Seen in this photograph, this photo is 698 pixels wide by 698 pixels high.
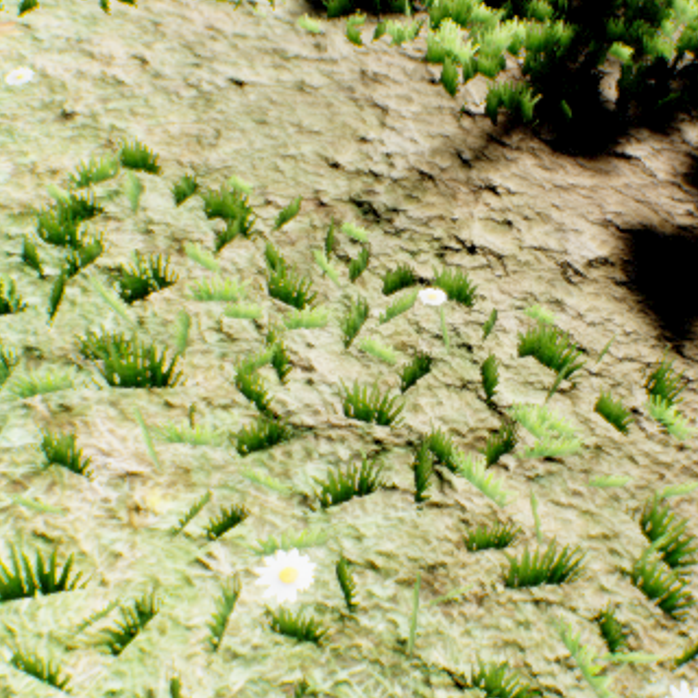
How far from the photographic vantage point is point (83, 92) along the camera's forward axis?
6.18 feet

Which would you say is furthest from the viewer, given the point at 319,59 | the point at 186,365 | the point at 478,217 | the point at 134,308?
the point at 319,59

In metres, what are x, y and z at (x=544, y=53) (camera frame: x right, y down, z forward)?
(0.63, -0.95, 2.14)

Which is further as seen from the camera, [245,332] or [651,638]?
[245,332]

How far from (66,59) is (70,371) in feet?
4.03

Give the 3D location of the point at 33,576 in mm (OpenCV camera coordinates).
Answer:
(-387, 284, 951)

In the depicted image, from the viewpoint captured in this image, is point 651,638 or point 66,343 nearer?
point 651,638

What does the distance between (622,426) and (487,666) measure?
1.58ft

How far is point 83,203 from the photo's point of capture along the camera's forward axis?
1.42 metres

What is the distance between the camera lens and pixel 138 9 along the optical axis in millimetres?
2250

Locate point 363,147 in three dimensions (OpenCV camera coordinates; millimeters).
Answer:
(47, -541, 1855)

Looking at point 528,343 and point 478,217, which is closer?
point 528,343

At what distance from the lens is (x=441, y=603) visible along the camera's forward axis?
986mm

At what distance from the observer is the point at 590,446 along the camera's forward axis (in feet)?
4.02

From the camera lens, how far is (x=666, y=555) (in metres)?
1.03

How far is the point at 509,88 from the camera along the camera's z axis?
2.18 meters

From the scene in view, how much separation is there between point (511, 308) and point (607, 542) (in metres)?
0.57

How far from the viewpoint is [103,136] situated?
175cm

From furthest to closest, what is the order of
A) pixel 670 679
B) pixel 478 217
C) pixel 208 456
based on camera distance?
pixel 478 217 → pixel 208 456 → pixel 670 679

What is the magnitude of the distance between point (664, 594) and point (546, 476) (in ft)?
0.84

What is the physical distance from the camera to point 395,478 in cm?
113

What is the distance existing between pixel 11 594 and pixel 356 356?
64 cm

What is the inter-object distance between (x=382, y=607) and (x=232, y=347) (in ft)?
1.80
